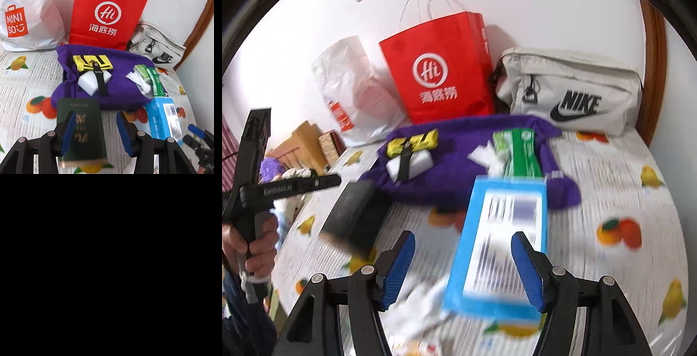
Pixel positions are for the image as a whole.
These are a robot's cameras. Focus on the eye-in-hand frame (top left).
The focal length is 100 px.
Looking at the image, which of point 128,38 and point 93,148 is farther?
point 128,38

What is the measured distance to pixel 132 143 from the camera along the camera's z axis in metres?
0.071

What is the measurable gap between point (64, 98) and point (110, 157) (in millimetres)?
162

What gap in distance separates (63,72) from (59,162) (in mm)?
198

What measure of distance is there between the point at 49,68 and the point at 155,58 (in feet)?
1.408

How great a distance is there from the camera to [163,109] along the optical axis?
24.5cm

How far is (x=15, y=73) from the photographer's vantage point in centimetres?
21.6

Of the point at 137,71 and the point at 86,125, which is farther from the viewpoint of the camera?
the point at 137,71

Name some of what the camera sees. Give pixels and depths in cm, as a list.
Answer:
- tablecloth (13,91): 18.7 cm
- dark green booklet (80,130): 15.0 cm
- crumpled white tissue (141,83): 33.6 cm
- purple towel (121,91): 30.4 cm
- white sponge block (89,81): 24.4 cm
- black strap (100,79): 25.4 cm

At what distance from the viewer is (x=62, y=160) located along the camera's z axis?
11.5cm

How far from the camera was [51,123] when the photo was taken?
0.624 ft

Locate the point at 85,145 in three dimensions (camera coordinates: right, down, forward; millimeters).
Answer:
(-30, 90, 139)

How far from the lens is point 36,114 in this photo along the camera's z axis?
0.616ft

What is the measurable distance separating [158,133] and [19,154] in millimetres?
284

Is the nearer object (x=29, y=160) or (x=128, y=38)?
(x=29, y=160)

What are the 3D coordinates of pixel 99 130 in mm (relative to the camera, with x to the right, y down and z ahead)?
(-11, 72, 162)

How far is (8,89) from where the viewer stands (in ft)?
0.596

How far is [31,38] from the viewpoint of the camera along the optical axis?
223 millimetres
